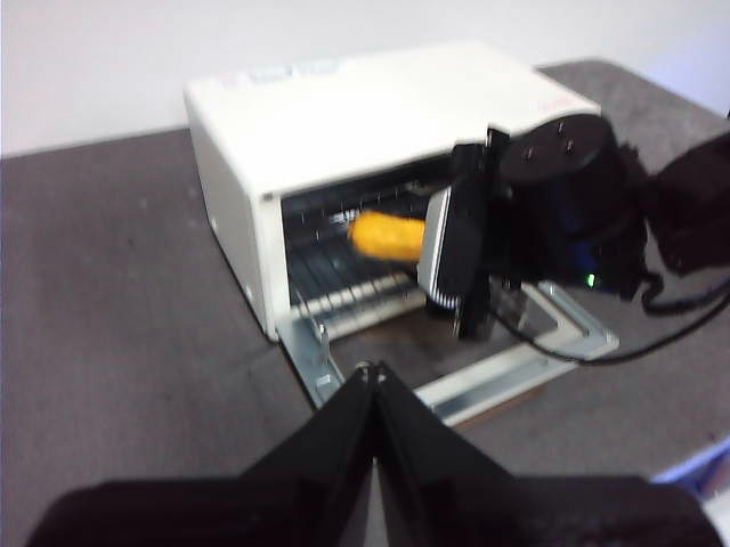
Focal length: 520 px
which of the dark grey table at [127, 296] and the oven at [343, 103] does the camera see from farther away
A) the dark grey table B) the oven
A

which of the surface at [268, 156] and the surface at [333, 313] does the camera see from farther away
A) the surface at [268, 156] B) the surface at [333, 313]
B

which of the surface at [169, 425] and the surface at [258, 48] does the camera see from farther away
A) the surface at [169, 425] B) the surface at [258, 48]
B

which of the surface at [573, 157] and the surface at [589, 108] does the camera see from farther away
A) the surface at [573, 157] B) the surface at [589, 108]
B

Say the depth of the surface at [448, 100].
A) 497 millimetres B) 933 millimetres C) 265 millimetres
A

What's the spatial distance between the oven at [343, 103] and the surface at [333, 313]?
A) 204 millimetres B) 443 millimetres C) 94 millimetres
A

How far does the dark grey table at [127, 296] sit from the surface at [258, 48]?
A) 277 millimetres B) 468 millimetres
B

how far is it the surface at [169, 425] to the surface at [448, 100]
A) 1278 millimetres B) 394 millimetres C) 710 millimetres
B

